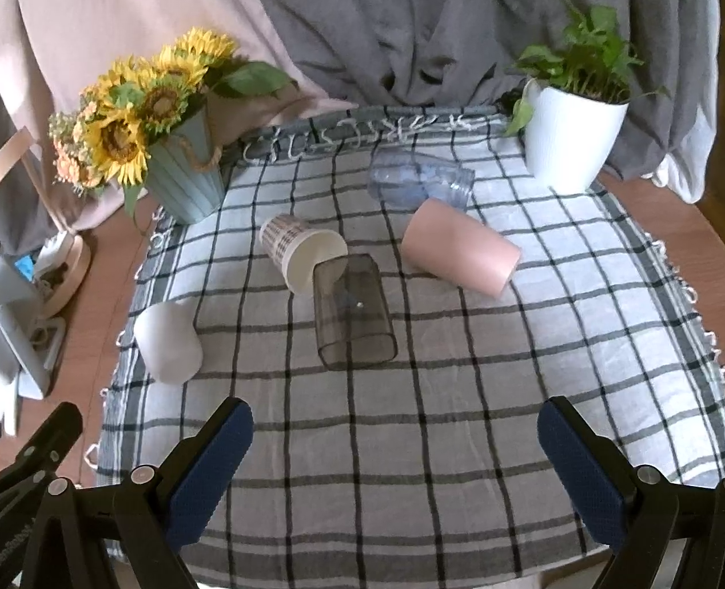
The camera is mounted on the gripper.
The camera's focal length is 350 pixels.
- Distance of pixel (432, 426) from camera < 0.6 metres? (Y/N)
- Y.
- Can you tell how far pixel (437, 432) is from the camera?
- About 0.278 metres.
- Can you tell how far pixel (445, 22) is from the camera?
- About 0.360 metres.
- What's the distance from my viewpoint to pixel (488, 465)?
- About 0.253 metres.
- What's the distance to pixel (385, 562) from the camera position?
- About 0.219 metres.
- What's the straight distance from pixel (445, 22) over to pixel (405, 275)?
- About 0.352 metres.
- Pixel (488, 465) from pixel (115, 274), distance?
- About 0.587 metres.
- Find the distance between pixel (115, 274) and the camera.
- About 0.480 metres.
